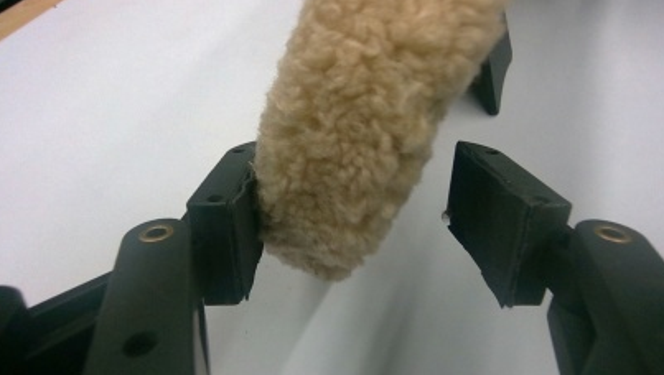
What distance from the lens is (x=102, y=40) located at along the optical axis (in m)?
0.28

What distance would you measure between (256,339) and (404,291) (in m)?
0.06

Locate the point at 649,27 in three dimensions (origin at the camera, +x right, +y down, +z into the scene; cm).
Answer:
(19.3, -9.8, 21.2)

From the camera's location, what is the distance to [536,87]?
0.635 ft

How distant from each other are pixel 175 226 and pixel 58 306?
0.075 feet

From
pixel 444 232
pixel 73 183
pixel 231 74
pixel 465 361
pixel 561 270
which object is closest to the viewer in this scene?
pixel 561 270

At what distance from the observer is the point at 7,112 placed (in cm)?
23.9

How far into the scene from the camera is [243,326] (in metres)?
0.14

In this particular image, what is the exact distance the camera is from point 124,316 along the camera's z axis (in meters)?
0.05

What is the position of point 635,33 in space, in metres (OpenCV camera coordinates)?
(0.183, -0.093, 0.210)

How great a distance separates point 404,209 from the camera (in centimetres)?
16.0

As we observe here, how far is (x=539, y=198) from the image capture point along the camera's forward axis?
70mm

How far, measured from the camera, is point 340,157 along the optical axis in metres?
0.07

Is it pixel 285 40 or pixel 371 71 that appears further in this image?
pixel 285 40

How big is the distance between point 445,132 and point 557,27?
4.76 inches

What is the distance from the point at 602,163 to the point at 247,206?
163mm

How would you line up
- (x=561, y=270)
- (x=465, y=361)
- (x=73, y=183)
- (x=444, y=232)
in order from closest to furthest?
1. (x=561, y=270)
2. (x=465, y=361)
3. (x=444, y=232)
4. (x=73, y=183)

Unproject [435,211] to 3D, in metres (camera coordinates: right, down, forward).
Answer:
(0.046, 0.010, 0.157)

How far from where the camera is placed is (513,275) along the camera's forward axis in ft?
0.24

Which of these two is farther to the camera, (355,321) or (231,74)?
(231,74)

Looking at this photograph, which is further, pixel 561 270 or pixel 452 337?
pixel 452 337

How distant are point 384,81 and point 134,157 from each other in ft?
0.59

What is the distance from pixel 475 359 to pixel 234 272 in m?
0.09
